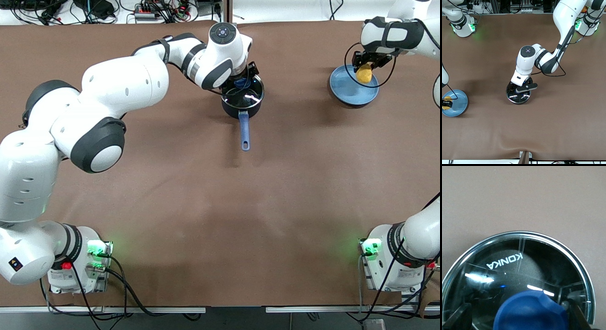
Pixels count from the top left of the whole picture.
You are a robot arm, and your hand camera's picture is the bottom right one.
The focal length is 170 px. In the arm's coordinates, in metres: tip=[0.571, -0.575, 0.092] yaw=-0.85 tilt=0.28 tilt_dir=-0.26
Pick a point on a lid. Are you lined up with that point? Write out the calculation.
Lid: pixel (521, 267)
Where the gripper would land: (520, 314)
Gap right in the image ≈ 0.009 m
Gap up in the image ≈ 0.045 m
Image right, in the arm's axes = (cos(yaw), sin(yaw)) = (cos(-0.85), sin(-0.85)) = (0.660, -0.751)
Image up, in the arm's axes = (-sin(yaw), cos(yaw)) = (0.751, 0.660)
Move = gap right · image right + gap up · image up = 0.009 · (0.660, -0.751) + 0.045 · (0.751, 0.660) = (0.040, 0.023) m
Target = tip + move = (0.571, -0.575) + (0.040, 0.023) = (0.611, -0.552) m
Length of the move = √(0.040² + 0.023²) = 0.046 m
Lined up (within 0.02 m)? 0.046 ≥ 0.02, so no
